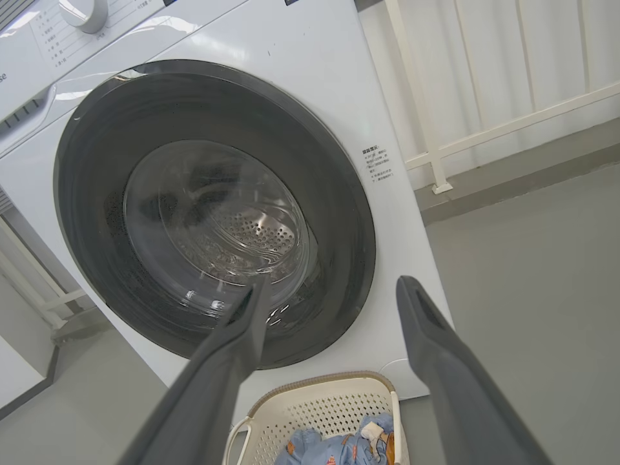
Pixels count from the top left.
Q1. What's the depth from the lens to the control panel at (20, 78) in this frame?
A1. The control panel at (20, 78) sits 42.6 cm from the camera.

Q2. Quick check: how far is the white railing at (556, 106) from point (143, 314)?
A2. In the real scene, the white railing at (556, 106) and point (143, 314) are separated by 131.2 cm, point to point.

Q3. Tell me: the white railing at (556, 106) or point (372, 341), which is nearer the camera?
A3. The nearer to the camera, of the white railing at (556, 106) and point (372, 341), is point (372, 341).

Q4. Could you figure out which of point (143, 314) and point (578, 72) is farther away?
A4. Ranking point (143, 314) and point (578, 72) by depth, the farther comes out as point (578, 72).

